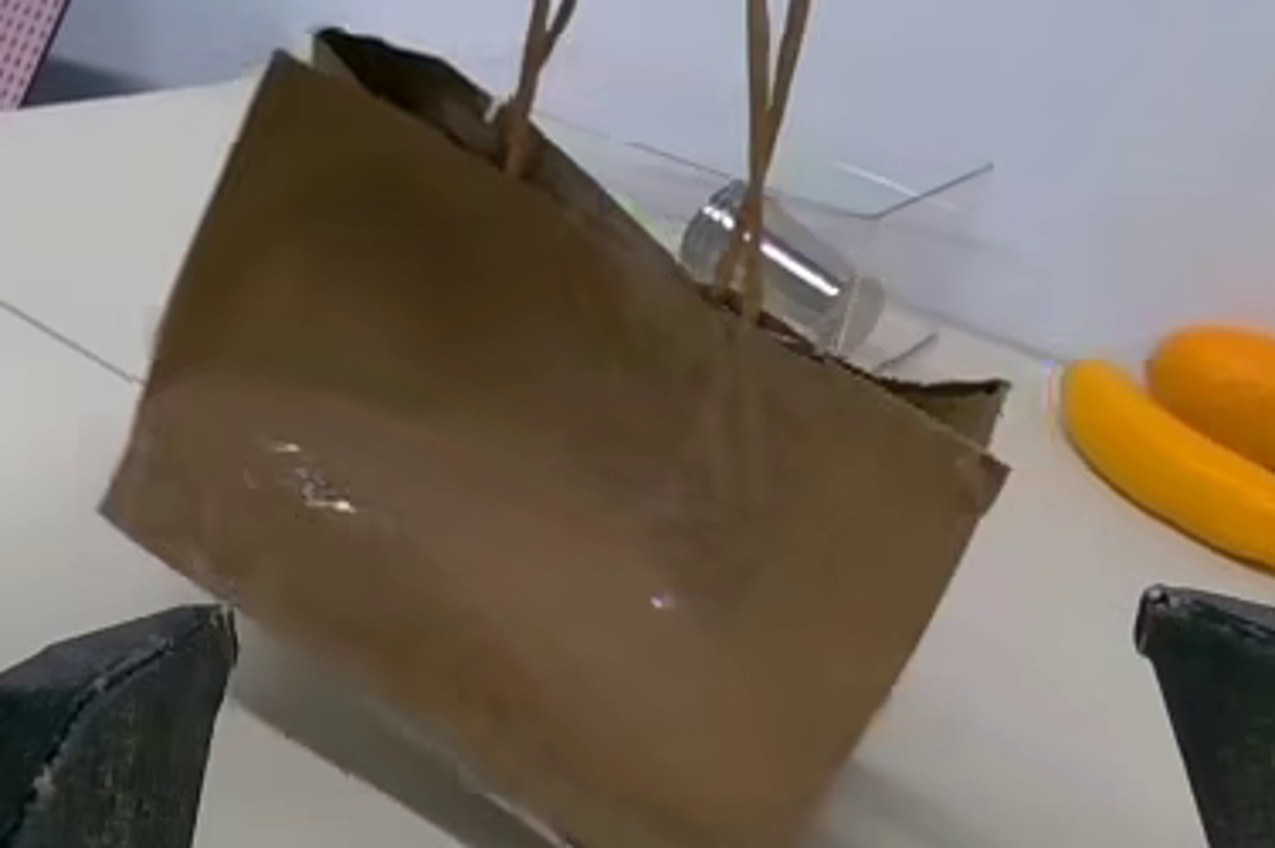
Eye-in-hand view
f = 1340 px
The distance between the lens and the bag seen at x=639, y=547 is 29 cm.
